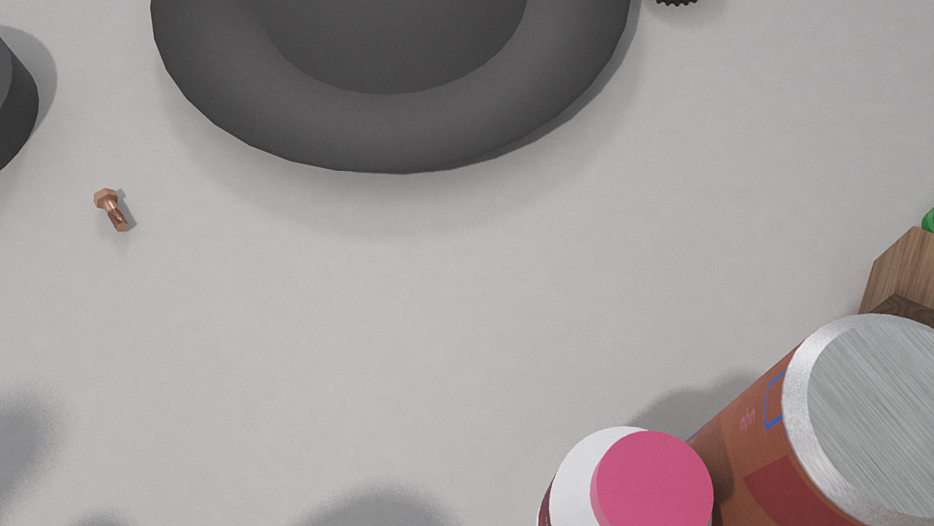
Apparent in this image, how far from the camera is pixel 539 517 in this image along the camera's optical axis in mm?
266

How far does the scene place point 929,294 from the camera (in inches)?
11.31

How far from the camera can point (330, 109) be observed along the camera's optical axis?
362mm

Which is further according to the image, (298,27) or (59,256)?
(298,27)

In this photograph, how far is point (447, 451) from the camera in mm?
297

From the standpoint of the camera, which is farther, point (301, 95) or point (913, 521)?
point (301, 95)

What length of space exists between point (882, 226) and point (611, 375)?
149 mm

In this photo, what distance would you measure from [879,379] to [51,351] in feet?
1.037

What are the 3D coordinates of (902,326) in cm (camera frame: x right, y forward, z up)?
(10.5, 17.6, -1.5)

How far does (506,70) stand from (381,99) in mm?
65

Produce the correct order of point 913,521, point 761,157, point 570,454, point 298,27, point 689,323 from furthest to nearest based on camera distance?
point 298,27, point 761,157, point 689,323, point 570,454, point 913,521

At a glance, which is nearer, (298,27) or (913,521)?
(913,521)

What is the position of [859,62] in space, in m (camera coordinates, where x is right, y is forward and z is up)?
(0.205, 0.381, 0.105)

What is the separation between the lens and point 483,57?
15.02 inches

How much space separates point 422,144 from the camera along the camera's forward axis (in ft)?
1.138

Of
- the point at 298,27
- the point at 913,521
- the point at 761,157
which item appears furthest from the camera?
the point at 298,27

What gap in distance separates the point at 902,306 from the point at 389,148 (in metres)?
0.230

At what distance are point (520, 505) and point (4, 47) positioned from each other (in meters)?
0.333

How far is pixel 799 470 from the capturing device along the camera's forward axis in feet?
0.553

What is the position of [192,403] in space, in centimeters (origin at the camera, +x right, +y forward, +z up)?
(-11.6, 30.8, -5.9)

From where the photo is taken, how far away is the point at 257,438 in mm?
301

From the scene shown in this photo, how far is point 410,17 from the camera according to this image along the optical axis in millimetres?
395

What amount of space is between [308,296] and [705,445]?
0.181 meters
